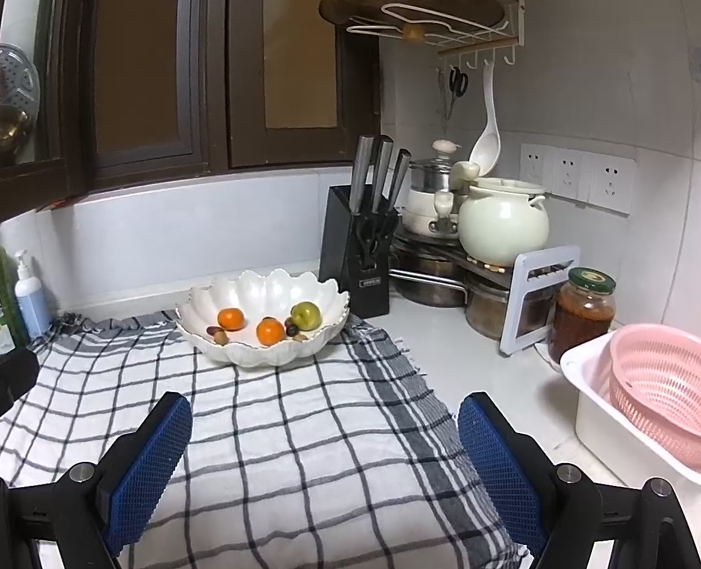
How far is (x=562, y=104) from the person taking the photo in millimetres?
547

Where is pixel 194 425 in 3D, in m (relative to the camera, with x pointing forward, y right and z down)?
(0.404, -0.189, 0.174)

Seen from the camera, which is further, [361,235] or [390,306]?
[390,306]

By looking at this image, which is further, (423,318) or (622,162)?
(423,318)

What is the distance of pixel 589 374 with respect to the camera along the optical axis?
1.272 ft

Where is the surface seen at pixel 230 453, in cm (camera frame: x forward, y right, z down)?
(36.9, -13.1, 18.8)

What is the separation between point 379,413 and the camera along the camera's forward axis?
44.4 centimetres

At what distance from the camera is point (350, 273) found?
649 mm

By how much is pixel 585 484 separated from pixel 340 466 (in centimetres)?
33.3

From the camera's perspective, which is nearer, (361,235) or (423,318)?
(361,235)

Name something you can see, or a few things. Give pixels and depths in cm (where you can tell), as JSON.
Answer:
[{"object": "pink colander", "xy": [682, 398]}, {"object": "jar", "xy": [582, 310], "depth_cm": 47.6}, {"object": "white tub", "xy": [615, 435], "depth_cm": 29.9}]

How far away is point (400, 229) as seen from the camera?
736mm

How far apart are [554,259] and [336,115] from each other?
572 millimetres

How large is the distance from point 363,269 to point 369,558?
48.0 centimetres

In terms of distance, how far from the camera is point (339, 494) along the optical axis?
1.067 ft

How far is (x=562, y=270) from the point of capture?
549 millimetres

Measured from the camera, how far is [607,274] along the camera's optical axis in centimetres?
49.2

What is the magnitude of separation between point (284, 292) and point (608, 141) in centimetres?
65.6
